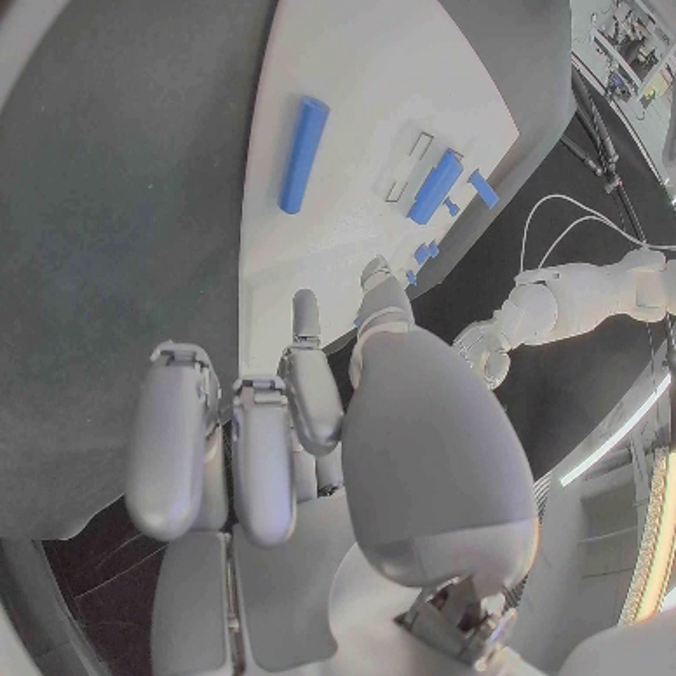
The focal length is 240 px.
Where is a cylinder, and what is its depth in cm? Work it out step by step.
Pixel: (434, 187)
Opposite edges: (414, 219), (457, 154)
Apparent size = √((457 - 414)² + (219 - 154)²) = 78 px
True size ≈ 6.2 cm
Depth = focal length · true size / apparent size = 240 · 6.2 / 78 = 19.1 cm
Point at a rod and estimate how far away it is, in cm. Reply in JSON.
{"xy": [304, 154], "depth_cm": 9.4}
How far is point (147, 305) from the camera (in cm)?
10.7
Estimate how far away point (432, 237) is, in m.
0.349
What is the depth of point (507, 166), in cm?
32.9
